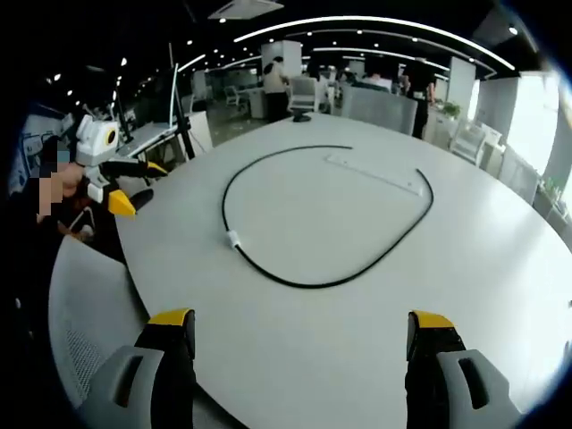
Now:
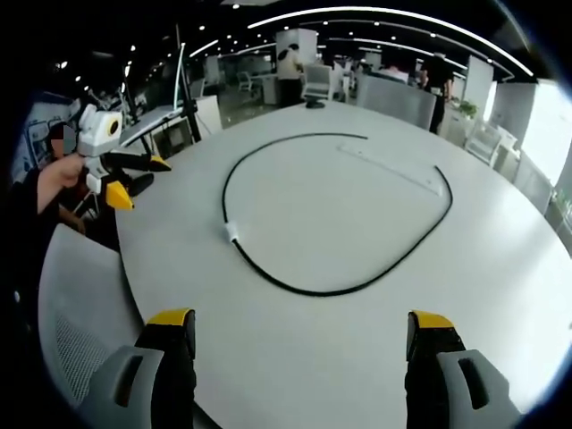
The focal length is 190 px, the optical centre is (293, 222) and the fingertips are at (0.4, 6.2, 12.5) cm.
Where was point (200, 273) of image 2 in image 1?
[206, 277]
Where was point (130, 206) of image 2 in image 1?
[132, 212]
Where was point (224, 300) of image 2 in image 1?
[230, 299]
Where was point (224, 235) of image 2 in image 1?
[227, 242]
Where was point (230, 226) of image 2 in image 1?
[232, 234]
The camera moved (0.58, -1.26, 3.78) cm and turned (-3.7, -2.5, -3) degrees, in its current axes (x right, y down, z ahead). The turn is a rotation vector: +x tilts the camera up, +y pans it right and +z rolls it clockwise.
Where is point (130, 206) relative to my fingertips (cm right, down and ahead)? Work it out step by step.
Same point in image 1: (132, 212)
Lens distortion: too large to triangulate
Depth by eye: about 17.8 cm
Right of the camera: about -21.1 cm
Down from the camera: about -2.2 cm
From the fingertips = (right, down, depth) - fingertips = (-21.1, -2.2, 17.8) - (0.4, 6.2, 12.5) = (-21.5, -8.4, 5.3) cm
Would the fingertips close on that exact spot? no
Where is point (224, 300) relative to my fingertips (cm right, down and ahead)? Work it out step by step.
Same point in image 1: (230, 299)
Lens distortion: too large to triangulate
Depth by eye: about 22.3 cm
Right of the camera: about -8.9 cm
Down from the camera: about 10.2 cm
From the fingertips = (right, down, depth) - fingertips = (-8.9, 10.2, 22.3) - (0.4, 6.2, 12.5) = (-9.3, 4.0, 9.8) cm
Would the fingertips close on that exact spot? no
